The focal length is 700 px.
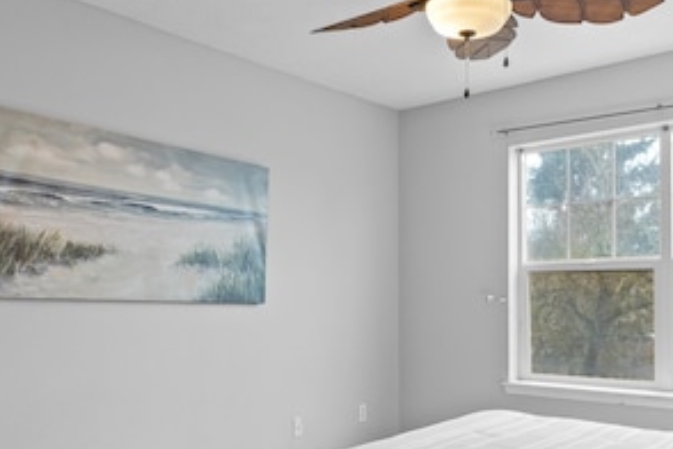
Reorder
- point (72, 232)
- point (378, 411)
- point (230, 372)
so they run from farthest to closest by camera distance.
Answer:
1. point (378, 411)
2. point (230, 372)
3. point (72, 232)

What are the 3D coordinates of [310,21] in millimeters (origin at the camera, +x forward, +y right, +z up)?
(3538, -120, 946)

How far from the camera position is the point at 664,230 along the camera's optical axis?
12.5ft

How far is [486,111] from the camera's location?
15.0 ft

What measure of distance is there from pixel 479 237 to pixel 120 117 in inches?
90.2

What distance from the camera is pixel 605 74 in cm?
407

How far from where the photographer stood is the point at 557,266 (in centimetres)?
422

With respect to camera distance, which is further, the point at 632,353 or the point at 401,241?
the point at 401,241

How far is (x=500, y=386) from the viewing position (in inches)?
168

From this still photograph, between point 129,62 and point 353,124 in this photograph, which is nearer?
point 129,62

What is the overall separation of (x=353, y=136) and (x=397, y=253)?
2.82 feet

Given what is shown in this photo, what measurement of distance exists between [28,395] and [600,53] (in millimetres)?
3319

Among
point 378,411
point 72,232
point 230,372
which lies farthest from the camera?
point 378,411

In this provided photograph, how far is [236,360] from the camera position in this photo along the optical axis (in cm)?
385

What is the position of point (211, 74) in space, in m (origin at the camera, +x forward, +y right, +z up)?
(3.88, -0.65, 0.77)

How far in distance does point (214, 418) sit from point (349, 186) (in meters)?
1.75

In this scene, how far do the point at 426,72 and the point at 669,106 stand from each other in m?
1.34

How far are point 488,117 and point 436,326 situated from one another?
1389 mm

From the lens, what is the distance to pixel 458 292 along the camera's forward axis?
457 cm

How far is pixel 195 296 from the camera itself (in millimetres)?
3621

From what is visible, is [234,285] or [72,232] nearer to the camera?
[72,232]

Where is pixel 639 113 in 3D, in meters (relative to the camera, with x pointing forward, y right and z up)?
(3.90, 1.67, 0.59)

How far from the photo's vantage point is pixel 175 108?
12.1 ft
